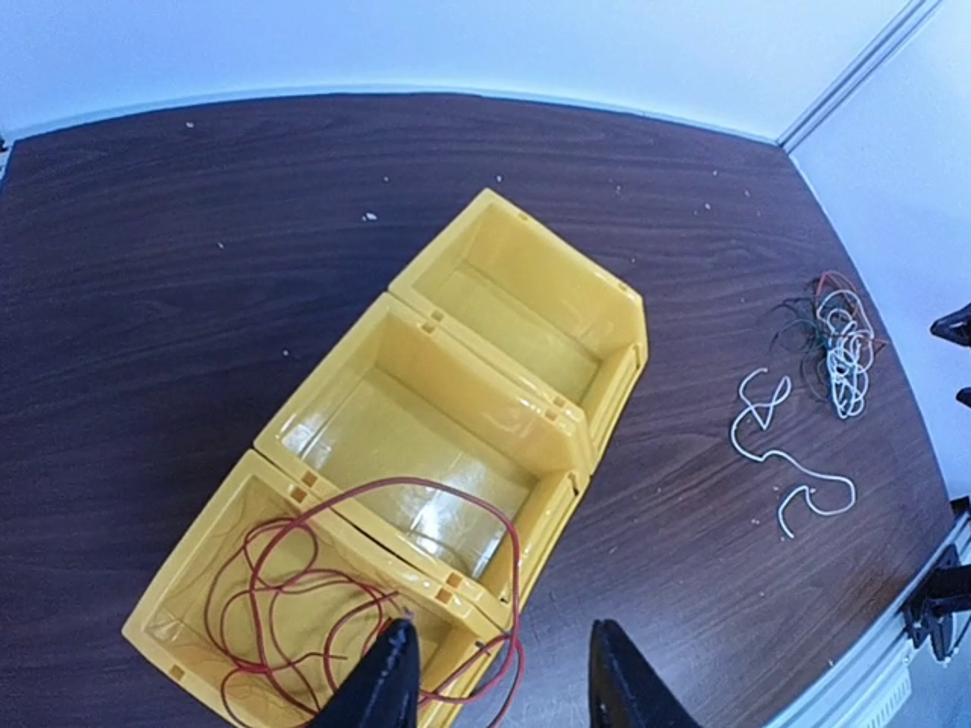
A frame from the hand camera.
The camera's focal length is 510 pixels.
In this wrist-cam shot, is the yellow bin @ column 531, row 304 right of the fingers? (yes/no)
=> yes
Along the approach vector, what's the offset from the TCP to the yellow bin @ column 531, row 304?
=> ~341 mm
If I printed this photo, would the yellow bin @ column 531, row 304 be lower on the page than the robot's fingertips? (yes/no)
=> no
